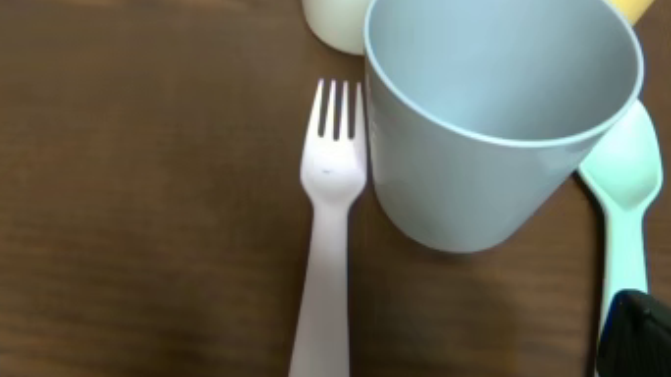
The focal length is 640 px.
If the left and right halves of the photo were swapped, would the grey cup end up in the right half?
No
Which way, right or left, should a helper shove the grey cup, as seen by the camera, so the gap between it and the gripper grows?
Right
